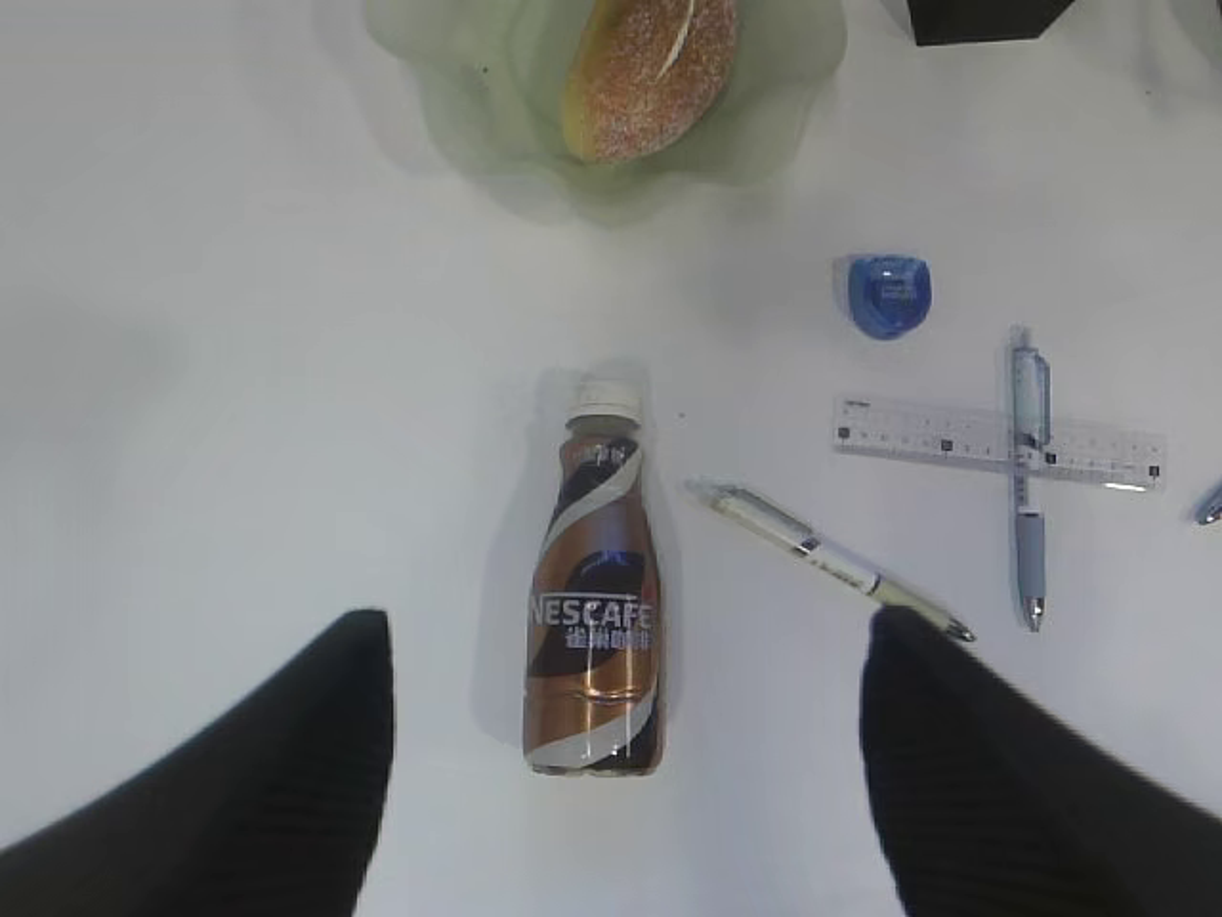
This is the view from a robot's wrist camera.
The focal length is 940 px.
The coffee bottle at 592,715: how wide? Spell it out. five centimetres
Can you estimate how long the coffee bottle at 592,715 is? Spell it out. sixteen centimetres
At what distance from the camera does the bread at 652,67 appear? Spell it out. forty-one centimetres
